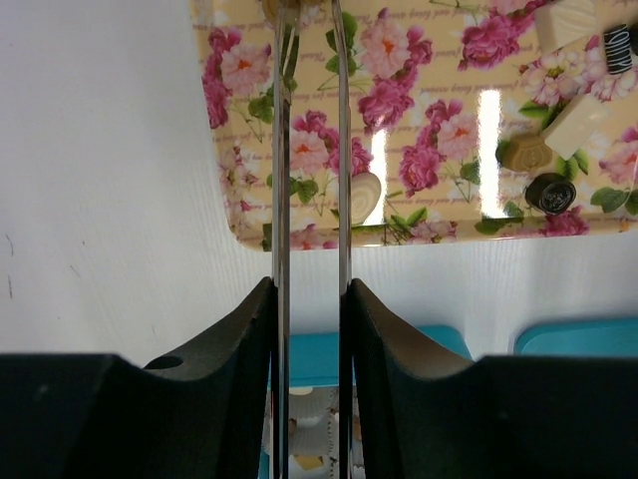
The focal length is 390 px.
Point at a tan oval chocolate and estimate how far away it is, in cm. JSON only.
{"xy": [528, 154], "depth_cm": 24.7}
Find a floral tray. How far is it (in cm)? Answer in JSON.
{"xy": [451, 79], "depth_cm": 24.6}
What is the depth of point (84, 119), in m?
0.274
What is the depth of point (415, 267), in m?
0.305
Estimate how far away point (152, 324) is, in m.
0.341
